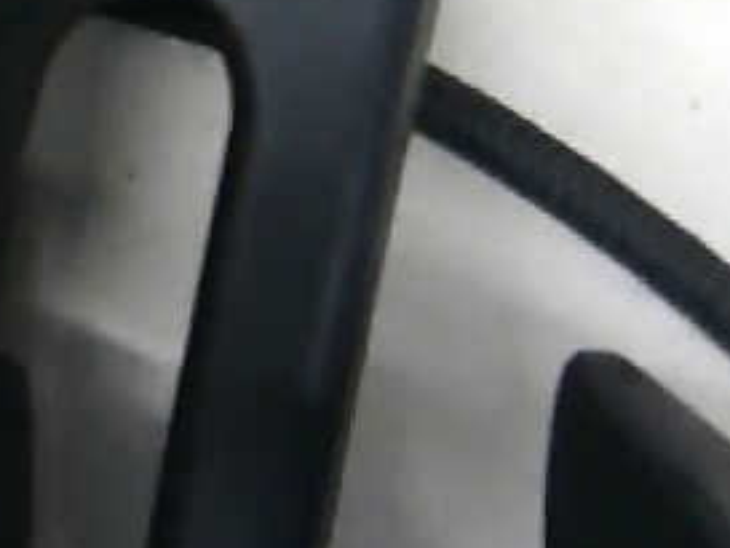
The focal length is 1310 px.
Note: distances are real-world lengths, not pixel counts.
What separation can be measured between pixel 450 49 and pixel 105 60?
3.6cm

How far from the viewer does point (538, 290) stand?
0.446 ft

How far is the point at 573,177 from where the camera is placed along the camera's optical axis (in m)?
0.13

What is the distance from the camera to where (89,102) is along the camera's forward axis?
13.6 centimetres

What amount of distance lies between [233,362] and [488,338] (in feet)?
0.15

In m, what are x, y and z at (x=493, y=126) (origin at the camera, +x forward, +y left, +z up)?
(0.133, -0.013, 0.015)

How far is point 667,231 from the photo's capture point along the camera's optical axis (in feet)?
0.44

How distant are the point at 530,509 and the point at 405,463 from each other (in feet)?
0.04

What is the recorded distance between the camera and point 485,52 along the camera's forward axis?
0.14m

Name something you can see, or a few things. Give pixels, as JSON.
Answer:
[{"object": "cord", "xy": [701, 282]}, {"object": "handle bar", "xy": [298, 225]}]

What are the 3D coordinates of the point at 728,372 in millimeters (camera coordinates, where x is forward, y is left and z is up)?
(134, -35, -9)

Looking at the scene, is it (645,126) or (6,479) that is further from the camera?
(645,126)

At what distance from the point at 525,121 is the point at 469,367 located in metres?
0.03

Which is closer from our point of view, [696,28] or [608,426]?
[608,426]

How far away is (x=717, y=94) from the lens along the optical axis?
13.6 centimetres

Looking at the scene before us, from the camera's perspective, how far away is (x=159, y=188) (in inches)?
5.36

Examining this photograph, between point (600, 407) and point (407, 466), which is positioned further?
point (407, 466)

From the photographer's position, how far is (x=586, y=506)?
0.11m
